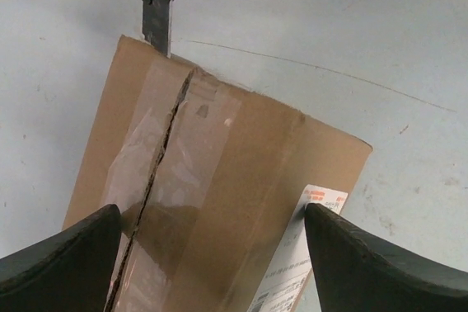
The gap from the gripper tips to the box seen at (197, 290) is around 0.033 metres.
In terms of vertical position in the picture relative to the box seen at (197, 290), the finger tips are further up.
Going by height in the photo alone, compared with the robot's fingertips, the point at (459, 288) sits lower.
